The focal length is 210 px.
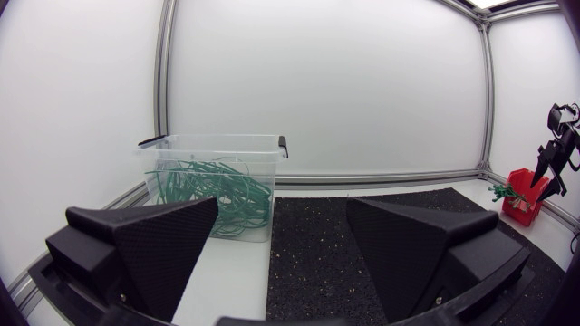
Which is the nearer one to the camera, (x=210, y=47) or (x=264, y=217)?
(x=264, y=217)

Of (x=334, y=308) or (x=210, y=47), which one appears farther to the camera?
(x=210, y=47)

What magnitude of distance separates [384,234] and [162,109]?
665mm

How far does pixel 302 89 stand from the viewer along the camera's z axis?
0.60 metres

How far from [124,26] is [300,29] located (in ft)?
1.68

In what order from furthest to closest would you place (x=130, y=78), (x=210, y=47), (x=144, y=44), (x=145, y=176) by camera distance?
(x=210, y=47) > (x=144, y=44) > (x=130, y=78) > (x=145, y=176)

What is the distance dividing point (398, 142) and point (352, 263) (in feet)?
1.64

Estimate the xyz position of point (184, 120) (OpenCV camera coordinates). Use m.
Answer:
(-0.316, -0.088, 0.614)

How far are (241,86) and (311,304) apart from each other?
1.874 feet

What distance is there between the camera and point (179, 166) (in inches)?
12.07

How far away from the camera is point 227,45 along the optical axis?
1.864 ft

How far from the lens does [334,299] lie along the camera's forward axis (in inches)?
8.12

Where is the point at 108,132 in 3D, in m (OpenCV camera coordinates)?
(-0.411, -0.036, 0.360)

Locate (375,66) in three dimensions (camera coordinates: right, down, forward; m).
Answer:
(0.304, -0.262, 0.578)

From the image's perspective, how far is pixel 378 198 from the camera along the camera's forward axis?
0.50 metres

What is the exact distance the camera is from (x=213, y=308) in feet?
0.63

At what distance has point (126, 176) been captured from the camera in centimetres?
43.0

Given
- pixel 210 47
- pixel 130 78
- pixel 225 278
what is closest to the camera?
pixel 225 278

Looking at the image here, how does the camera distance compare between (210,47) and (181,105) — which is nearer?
(210,47)

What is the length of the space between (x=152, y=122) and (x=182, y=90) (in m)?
0.14

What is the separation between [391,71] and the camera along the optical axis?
57.9cm

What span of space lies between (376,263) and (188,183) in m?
0.31

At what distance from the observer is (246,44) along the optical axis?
22.38 inches
